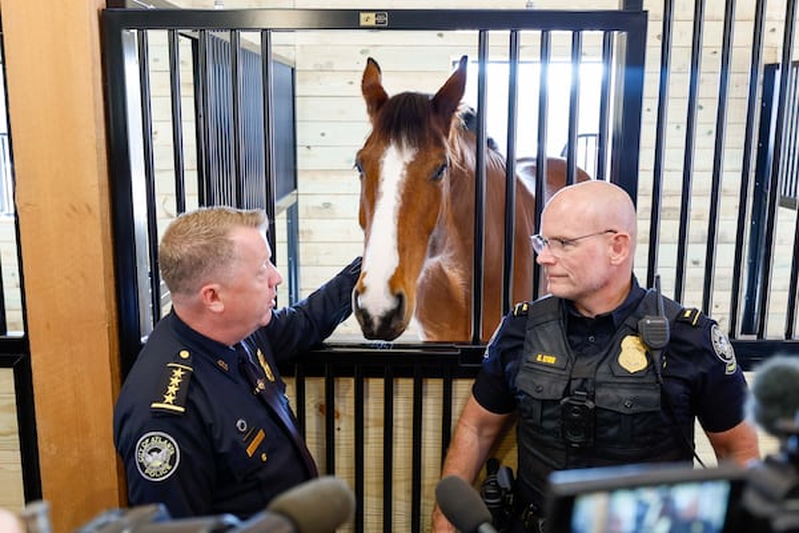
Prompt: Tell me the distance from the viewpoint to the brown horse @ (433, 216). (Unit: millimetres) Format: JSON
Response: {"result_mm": 2313}

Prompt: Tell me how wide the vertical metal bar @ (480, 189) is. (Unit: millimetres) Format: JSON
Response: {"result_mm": 24}

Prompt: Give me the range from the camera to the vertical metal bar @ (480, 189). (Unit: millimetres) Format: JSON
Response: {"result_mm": 2310}

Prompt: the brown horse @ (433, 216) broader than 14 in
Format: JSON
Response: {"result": true}

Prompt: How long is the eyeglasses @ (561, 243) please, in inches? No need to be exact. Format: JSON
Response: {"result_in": 7}

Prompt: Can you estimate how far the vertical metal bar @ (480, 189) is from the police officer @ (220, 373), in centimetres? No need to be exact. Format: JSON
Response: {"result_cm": 70}

